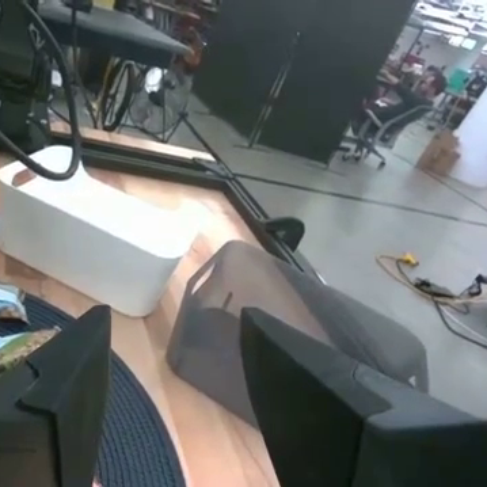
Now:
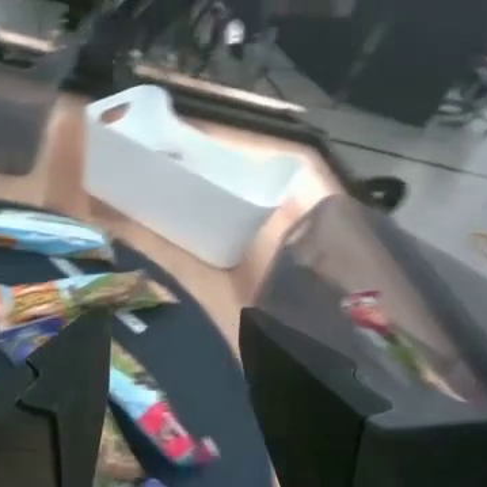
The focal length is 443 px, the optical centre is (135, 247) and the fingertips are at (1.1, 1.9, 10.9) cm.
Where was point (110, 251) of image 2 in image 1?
[21, 309]
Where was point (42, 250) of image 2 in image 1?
out of view
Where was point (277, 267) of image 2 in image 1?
[185, 313]
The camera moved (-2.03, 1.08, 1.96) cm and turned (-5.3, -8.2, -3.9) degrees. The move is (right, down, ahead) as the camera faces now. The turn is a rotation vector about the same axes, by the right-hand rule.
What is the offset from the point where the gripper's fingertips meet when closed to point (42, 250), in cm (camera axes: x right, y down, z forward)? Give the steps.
Same point in image 1: out of view, so can't triangulate
Estimated depth ≈ 35.2 cm
Right of the camera = (x − centre x) × depth ÷ focal length = (42 − 135) × 35.2 ÷ 443 = -7.4 cm
Down from the camera = (y − centre y) × depth ÷ focal length = (250 − 247) × 35.2 ÷ 443 = 0.2 cm
From the fingertips = (right, down, depth) − fingertips = (-7.4, 0.2, 35.2) − (1.1, 1.9, 10.9) = (-8.5, -1.7, 24.3) cm
Between the fingers? no
